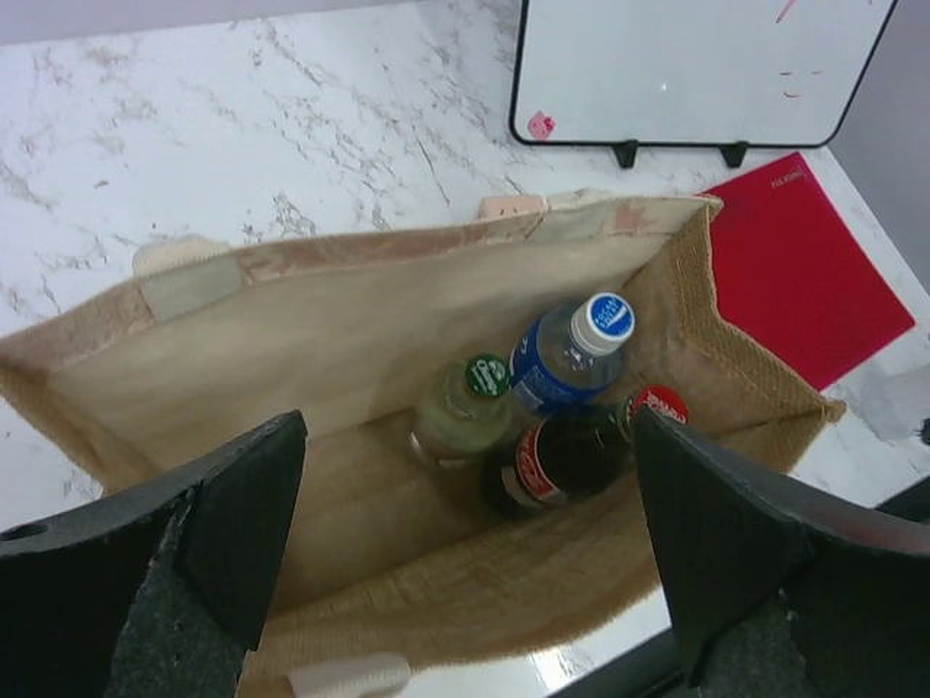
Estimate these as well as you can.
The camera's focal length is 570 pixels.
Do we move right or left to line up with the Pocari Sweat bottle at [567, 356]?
Right
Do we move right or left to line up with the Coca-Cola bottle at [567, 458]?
Right
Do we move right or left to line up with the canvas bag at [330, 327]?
Left
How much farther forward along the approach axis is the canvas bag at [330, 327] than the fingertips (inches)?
5.5 in
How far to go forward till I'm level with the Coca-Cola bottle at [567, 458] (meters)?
0.079 m
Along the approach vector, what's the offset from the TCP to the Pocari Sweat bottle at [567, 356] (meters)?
0.134 m
